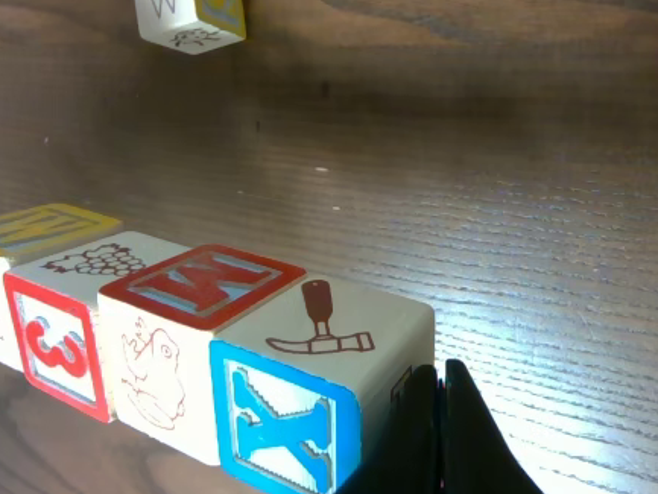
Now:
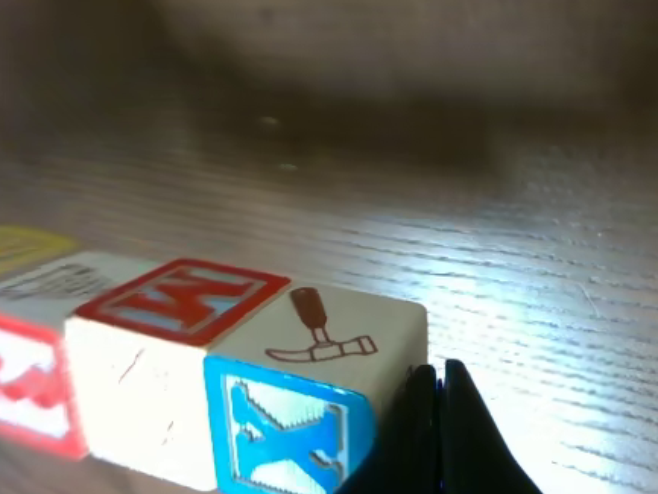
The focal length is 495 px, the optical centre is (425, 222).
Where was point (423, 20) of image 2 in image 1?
[452, 93]
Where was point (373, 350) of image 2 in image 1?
moved
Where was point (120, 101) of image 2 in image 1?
[192, 149]
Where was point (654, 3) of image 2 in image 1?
[635, 87]
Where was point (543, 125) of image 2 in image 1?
[548, 179]
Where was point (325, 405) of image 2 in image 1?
moved
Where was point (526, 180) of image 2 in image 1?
[534, 223]
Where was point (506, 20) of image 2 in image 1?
[519, 96]
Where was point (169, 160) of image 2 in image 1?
[230, 200]
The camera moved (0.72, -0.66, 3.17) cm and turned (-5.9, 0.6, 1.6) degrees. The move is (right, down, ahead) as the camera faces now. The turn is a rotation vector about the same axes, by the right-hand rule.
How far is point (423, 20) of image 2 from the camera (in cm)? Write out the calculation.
Same point in image 1: (452, 93)
Lens distortion: small
With the camera's turn undone = (452, 93) rotated by (5.9, -0.6, -1.6) degrees = (443, 36)
Disparity in x = 443 − 423 = 20 px
Pixels from centre = 443 − 425 = 18 px
Depth = (focal length × move right − pixels from centre × move ahead) / disparity = (495 × 0.72 − 18 × 3.17) / 20 = (356.4 − 57.06) / 20 = 299.34 / 20 = 15.0 cm
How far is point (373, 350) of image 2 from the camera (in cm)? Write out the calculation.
Same point in image 1: it moved, so can't triangulate
Depth by eye ≈ 8.2 cm
